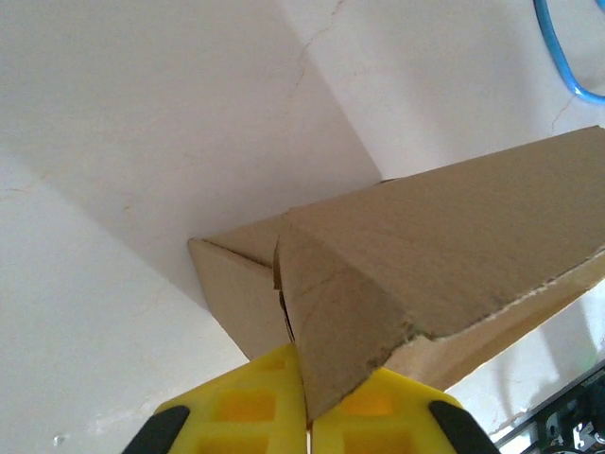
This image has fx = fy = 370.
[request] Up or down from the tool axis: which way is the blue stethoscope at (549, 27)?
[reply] up
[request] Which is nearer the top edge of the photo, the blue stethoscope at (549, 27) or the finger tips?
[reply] the blue stethoscope at (549, 27)
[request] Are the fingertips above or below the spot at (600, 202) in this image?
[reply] below
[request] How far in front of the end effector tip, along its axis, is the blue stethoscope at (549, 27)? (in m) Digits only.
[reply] 0.337
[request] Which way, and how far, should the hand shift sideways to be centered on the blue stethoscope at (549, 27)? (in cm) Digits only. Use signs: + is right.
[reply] 23.5
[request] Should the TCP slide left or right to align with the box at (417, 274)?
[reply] right
